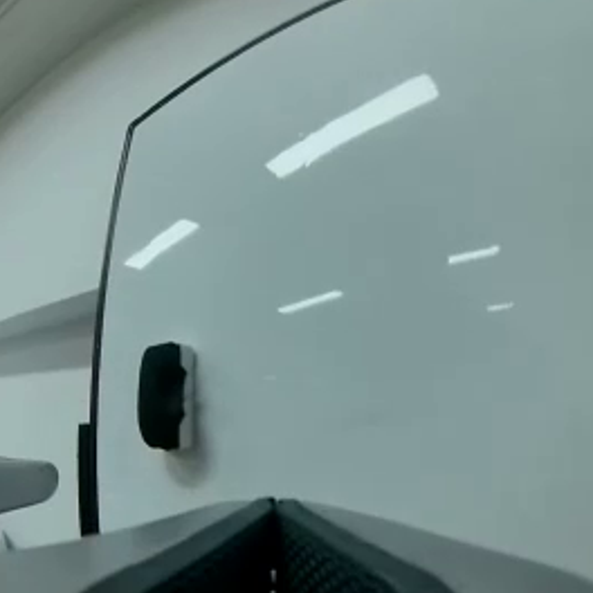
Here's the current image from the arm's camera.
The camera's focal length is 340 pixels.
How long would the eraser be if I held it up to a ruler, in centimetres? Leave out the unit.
11
